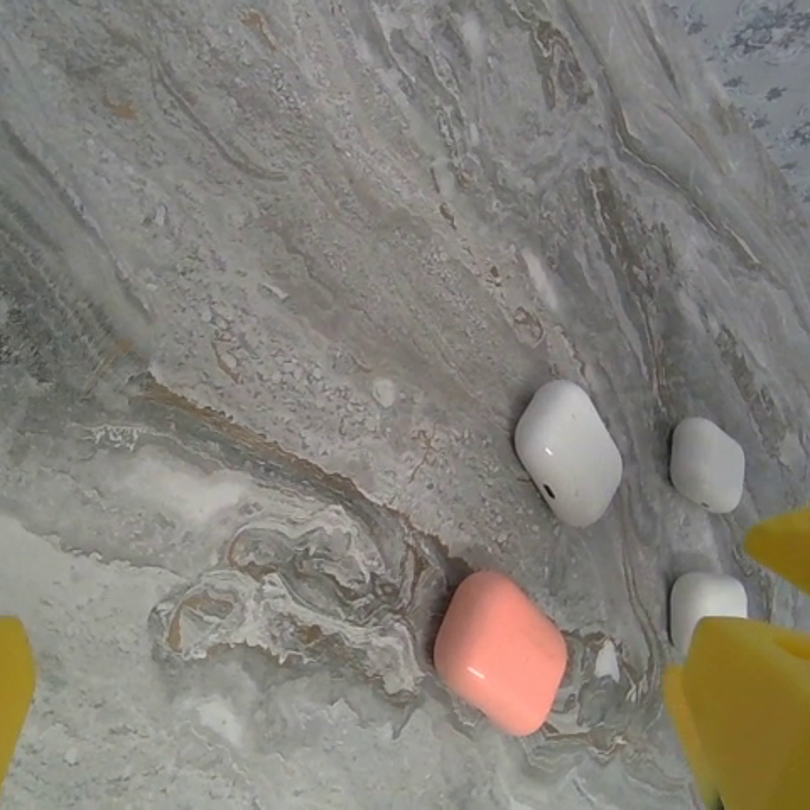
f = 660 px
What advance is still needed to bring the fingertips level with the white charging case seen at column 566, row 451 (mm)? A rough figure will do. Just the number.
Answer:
166
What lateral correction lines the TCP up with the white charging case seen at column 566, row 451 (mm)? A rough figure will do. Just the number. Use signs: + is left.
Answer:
-85
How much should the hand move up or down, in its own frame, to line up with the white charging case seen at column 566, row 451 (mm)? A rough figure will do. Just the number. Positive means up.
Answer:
-60
